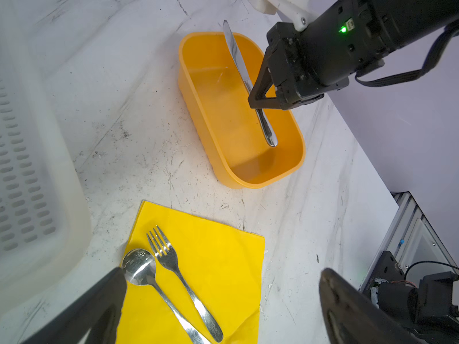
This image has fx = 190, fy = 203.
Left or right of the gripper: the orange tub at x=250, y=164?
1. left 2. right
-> 2
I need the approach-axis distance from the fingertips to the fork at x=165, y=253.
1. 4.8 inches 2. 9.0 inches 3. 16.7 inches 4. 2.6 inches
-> 1
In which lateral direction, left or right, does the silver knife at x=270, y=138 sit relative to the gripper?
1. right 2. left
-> 1
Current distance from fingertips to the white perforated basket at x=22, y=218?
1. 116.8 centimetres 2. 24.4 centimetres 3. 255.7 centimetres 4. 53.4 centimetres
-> 2
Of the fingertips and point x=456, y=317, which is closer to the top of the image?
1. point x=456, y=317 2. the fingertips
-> 2
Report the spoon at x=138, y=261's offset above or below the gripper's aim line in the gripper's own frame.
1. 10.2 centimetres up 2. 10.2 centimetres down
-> 2
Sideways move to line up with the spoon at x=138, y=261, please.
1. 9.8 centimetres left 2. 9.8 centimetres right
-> 1
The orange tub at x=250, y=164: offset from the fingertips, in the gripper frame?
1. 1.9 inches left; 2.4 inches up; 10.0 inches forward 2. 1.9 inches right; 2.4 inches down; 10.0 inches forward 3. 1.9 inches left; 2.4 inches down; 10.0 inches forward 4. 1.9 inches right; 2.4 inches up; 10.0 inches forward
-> 2
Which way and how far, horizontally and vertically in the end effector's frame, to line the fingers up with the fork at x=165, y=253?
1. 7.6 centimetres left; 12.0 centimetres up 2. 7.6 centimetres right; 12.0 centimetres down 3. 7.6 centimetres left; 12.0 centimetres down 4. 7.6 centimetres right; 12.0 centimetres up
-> 3
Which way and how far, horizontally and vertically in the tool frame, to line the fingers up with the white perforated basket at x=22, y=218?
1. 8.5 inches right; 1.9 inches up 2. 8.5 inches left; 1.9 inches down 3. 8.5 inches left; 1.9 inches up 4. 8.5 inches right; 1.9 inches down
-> 2
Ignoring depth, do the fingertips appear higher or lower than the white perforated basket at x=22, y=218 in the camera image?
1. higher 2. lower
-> 2
